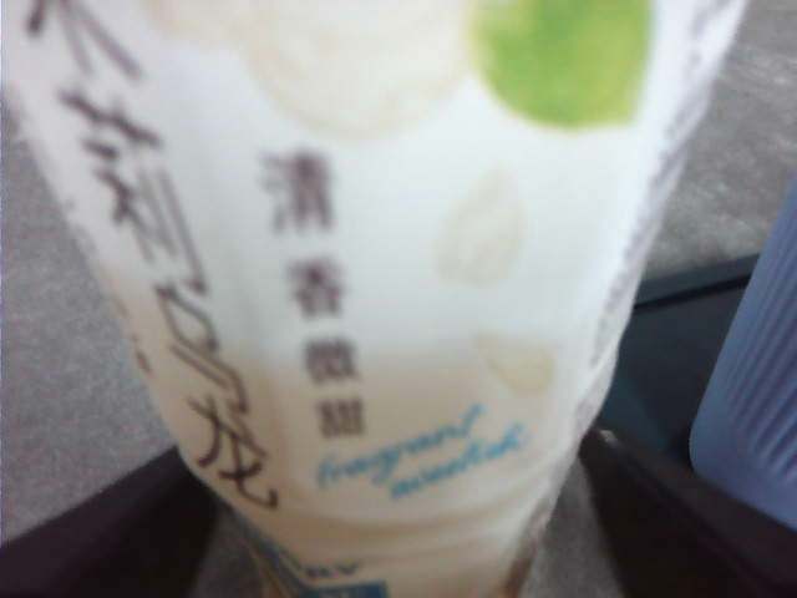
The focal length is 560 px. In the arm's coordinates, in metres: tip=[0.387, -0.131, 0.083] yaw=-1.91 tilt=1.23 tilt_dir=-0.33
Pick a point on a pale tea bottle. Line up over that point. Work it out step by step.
Pale tea bottle: at (372, 287)
Spot straight below the gripper: (416, 554)
Gap right in the picture ~ -0.002 m
Gap up in the picture ~ -0.041 m (as if seen from straight overhead; perspective puts the point's pixel above the landing spot)
Picture right, in the arm's axes = (cos(yaw), sin(yaw)) = (cos(-1.91), sin(-1.91)) = (-0.333, -0.943)
Picture up, in the arm's axes = (-sin(yaw), cos(yaw)) = (0.943, -0.333)
Move = gap right * picture right + gap up * picture up = -0.002 * (-0.333, -0.943) + (-0.041) * (0.943, -0.333) = (-0.038, 0.016) m
Target = tip + move = (0.387, -0.131) + (-0.038, 0.016) = (0.349, -0.115) m
Length of the move = sqrt((-0.038)**2 + 0.016**2) = 0.041 m
Lined up before the move (within 0.02 m)? 0.041 >= 0.02, so no
